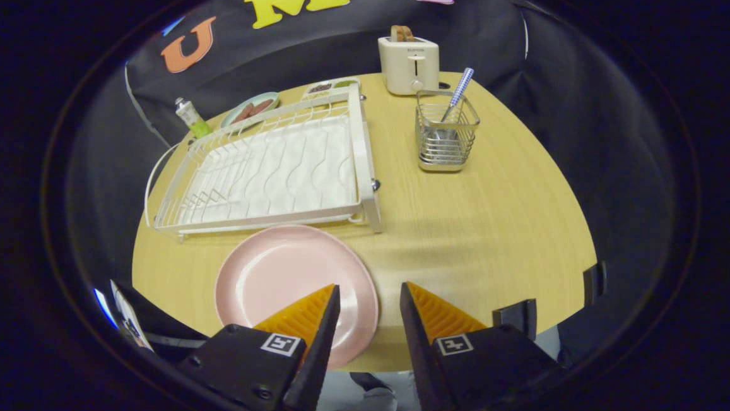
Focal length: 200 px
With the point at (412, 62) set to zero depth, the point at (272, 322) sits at -0.223 m.
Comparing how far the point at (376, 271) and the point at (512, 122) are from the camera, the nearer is the point at (376, 271).
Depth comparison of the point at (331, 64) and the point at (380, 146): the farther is the point at (331, 64).
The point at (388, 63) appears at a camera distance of 0.326 m.
